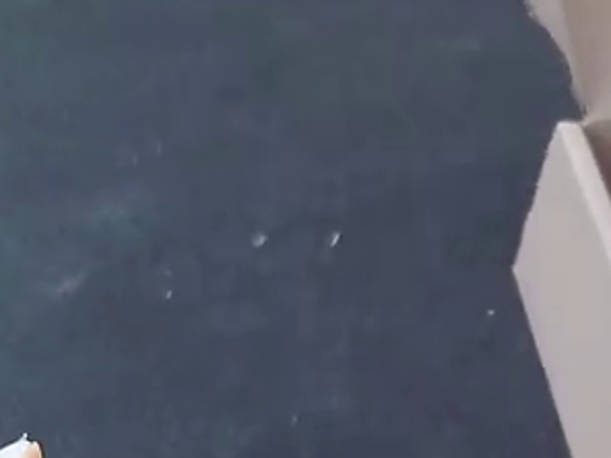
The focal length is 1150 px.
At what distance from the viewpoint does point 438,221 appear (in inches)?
15.13

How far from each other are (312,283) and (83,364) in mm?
80

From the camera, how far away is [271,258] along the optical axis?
1.236ft

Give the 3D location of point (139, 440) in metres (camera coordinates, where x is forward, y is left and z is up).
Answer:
(0.345, 0.053, -0.065)

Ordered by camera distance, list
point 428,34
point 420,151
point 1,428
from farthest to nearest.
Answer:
point 428,34 > point 420,151 > point 1,428

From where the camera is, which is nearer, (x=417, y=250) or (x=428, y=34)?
(x=417, y=250)

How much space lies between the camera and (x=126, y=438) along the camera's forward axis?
1.130ft

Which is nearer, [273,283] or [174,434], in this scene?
[174,434]

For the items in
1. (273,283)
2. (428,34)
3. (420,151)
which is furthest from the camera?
(428,34)

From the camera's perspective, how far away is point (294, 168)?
0.40 m

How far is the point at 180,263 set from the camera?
0.38 meters

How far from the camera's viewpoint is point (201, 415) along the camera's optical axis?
34.9 centimetres

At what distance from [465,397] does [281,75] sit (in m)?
0.14

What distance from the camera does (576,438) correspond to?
0.33 metres

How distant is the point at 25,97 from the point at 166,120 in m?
0.06

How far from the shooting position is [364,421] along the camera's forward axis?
0.35 metres

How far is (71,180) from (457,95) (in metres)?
0.14

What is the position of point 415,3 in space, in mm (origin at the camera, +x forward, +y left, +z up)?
(435, -41, 88)

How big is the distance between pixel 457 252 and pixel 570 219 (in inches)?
3.11

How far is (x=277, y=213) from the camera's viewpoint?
0.39 m

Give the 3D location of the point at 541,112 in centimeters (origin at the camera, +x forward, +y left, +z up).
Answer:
(40.8, -8.5, 4.3)

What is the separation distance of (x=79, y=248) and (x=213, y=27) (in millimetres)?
105

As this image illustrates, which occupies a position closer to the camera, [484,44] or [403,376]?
[403,376]
